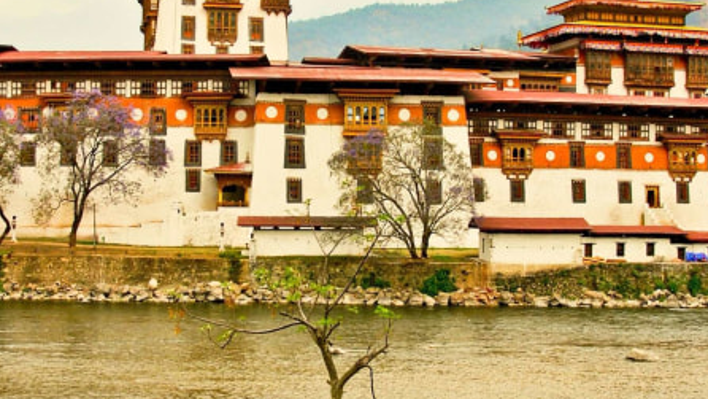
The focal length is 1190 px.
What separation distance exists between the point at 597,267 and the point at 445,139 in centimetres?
1088

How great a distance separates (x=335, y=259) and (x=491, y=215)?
1265cm

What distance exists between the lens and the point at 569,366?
36.3 metres

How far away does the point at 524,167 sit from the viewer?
65.3m

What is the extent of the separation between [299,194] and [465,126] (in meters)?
9.83

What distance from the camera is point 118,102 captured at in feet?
205

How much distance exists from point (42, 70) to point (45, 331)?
2589 centimetres

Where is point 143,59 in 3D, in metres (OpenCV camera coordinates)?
(-11.09, -7.40, 63.23)

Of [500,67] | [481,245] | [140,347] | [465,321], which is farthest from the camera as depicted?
[500,67]

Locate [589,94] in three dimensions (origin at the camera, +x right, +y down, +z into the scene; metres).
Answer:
(13.96, -6.19, 69.27)

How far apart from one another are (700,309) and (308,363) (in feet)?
83.3

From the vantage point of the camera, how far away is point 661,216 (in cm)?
6708

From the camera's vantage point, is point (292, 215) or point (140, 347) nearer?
point (140, 347)

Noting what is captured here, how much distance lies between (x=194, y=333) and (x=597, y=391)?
16.3 metres

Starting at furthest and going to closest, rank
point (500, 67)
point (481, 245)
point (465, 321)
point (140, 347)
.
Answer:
1. point (500, 67)
2. point (481, 245)
3. point (465, 321)
4. point (140, 347)

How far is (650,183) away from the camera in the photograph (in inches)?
2643

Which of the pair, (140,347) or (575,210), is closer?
(140,347)

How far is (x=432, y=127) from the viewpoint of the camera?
201 feet

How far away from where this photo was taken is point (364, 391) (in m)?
32.2

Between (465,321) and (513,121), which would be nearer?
(465,321)

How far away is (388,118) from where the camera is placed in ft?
206

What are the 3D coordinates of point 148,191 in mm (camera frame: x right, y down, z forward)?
(-10792, -452, 63479)

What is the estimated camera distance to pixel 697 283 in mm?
58214
